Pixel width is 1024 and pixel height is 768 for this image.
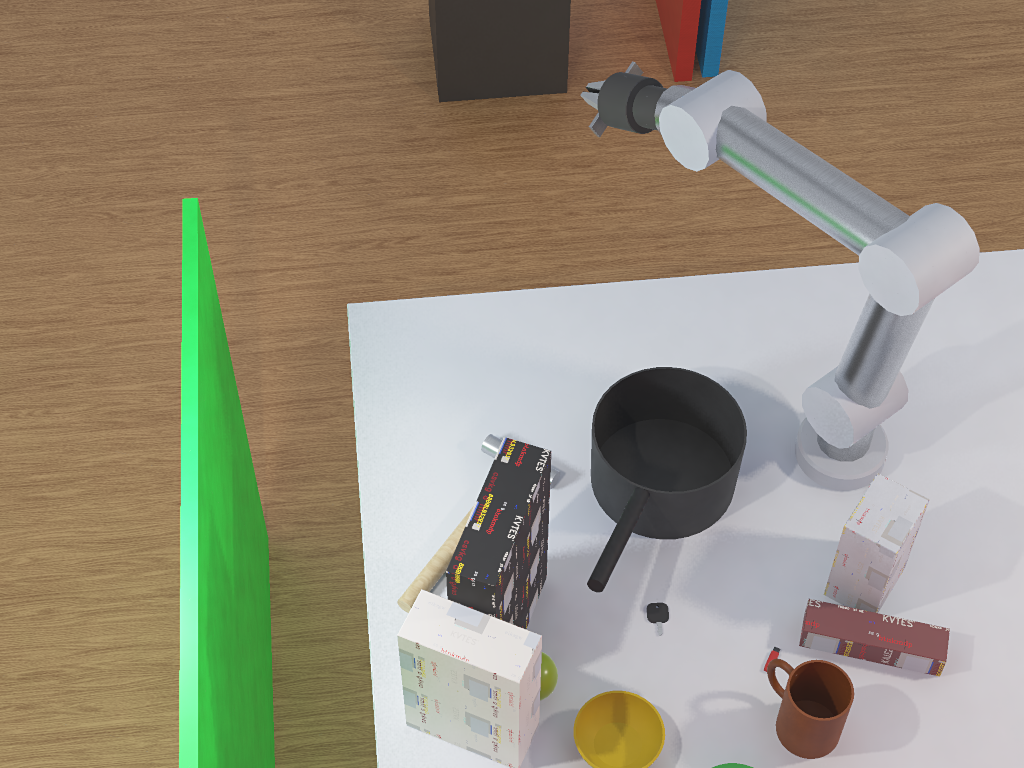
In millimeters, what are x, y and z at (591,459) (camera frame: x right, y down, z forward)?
(105, 100, 2304)

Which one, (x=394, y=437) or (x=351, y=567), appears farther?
(x=351, y=567)

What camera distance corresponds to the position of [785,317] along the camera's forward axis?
250.9 centimetres

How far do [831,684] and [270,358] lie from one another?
4.891 ft

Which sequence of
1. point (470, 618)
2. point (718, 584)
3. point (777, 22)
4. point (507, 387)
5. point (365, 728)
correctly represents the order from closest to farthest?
point (470, 618) < point (718, 584) < point (507, 387) < point (365, 728) < point (777, 22)

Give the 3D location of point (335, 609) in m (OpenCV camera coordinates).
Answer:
(-0.298, 0.380, 2.945)

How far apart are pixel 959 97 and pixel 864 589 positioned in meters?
1.802

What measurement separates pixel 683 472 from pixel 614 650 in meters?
0.284

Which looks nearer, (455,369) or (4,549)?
(455,369)

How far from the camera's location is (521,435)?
7.824 feet

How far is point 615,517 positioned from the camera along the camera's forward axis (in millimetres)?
2292

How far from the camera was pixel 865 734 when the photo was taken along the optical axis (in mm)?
2124

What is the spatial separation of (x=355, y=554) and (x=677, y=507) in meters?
0.933

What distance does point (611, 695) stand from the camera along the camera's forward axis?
2.116 m

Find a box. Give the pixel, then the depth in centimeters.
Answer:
(875, 637), 215.7 centimeters

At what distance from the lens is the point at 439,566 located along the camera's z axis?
87.96 inches

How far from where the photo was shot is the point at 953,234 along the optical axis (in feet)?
6.463

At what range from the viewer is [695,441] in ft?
7.792
